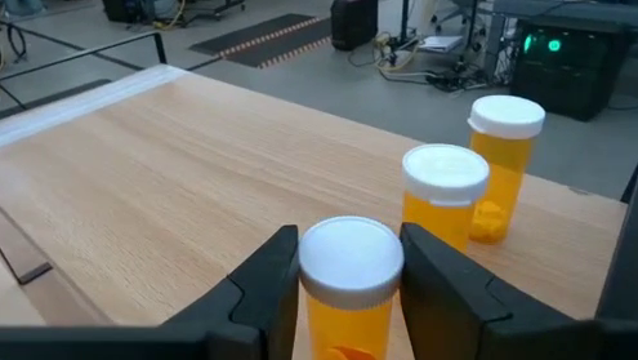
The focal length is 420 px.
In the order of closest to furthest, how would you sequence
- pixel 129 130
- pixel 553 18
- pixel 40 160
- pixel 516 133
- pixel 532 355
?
pixel 532 355 → pixel 516 133 → pixel 40 160 → pixel 129 130 → pixel 553 18

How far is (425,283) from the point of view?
0.276 ft

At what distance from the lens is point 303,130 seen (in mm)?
290

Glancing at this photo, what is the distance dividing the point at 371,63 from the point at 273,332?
10.322 ft

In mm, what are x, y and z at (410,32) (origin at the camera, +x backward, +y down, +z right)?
(-3212, -1130, 701)

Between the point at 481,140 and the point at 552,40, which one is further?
the point at 552,40

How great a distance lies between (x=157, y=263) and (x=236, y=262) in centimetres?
3.6

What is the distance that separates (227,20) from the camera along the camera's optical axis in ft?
13.949

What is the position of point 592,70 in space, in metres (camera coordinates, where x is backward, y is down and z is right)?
(-2.216, -0.577, 1.435)

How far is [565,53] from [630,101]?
2.257 feet

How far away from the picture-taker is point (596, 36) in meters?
2.120

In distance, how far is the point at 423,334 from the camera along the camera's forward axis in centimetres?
8.6

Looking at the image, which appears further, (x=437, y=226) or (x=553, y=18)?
(x=553, y=18)

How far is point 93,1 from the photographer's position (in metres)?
5.208

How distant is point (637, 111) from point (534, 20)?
33.69 inches

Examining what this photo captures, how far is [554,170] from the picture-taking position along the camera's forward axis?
78.15 inches

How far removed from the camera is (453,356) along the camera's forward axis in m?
0.073

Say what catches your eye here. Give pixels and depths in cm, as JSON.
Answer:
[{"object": "orange medicine bottle", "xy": [349, 300], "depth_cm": 8.9}, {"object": "white cap", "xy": [351, 256], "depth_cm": 9.5}]
